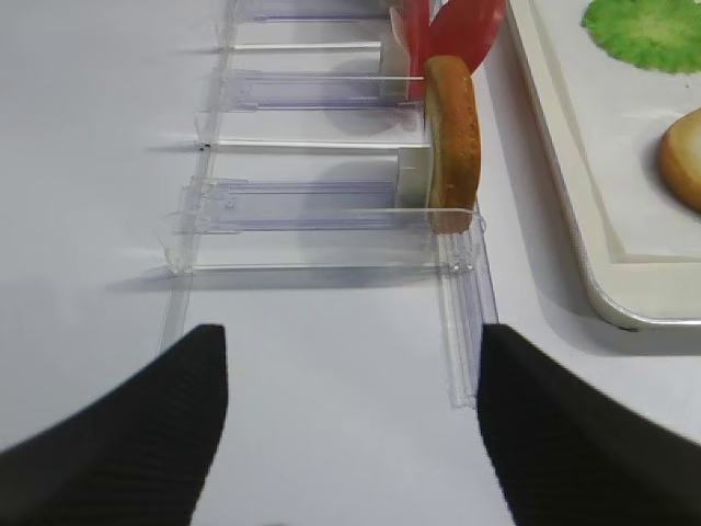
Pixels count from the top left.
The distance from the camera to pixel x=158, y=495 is 0.082 m.
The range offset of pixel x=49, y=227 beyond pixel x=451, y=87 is 0.073 m.
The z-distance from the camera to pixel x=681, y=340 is 0.296 m.
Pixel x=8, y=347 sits 0.297 m from the camera.
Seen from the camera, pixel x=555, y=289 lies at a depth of 0.315 m.
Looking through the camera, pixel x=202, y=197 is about 0.355 m away.
